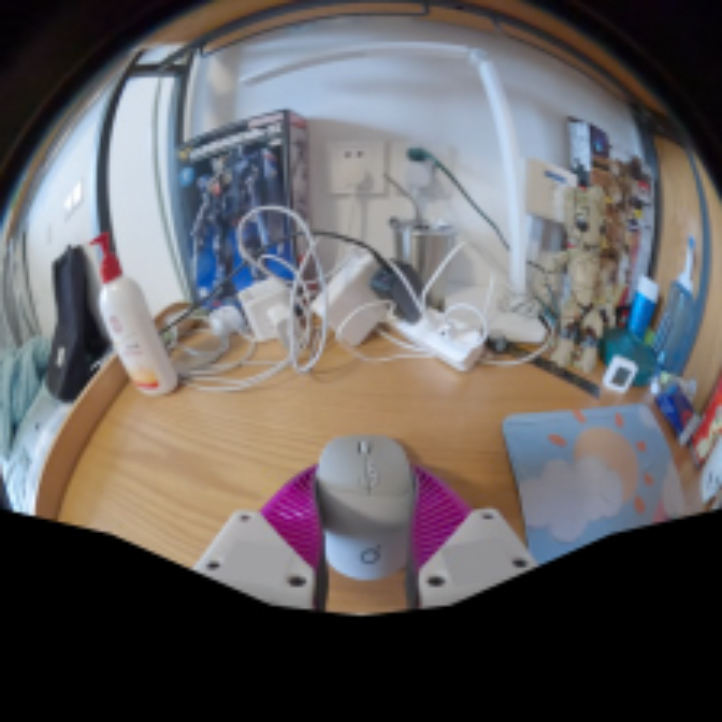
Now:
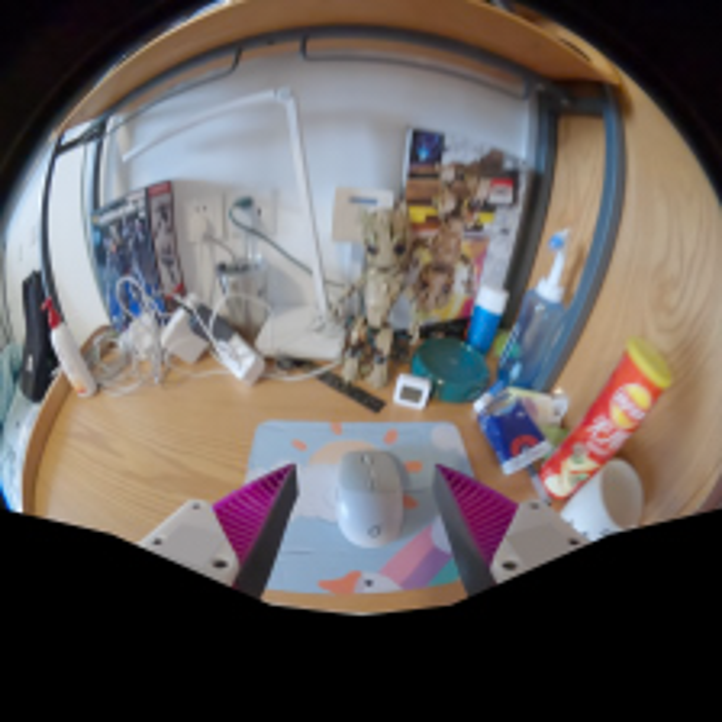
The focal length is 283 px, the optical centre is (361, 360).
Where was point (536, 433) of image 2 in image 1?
[690, 409]
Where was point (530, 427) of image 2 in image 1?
[686, 403]
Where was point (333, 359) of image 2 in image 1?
[541, 341]
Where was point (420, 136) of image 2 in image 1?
[593, 130]
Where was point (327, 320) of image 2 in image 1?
[525, 299]
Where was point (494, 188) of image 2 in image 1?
[640, 188]
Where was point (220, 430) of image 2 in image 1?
[451, 434]
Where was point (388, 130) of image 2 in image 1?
[552, 117]
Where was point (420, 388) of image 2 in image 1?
[630, 369]
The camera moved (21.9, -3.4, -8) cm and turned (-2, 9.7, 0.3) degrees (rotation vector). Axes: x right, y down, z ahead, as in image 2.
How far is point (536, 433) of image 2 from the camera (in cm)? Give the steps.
In image 1: (690, 409)
Lens distortion: too large to triangulate
Depth ≈ 30.7 cm
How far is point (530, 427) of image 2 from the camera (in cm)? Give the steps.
In image 1: (686, 403)
Lens distortion: too large to triangulate
Depth ≈ 31.7 cm
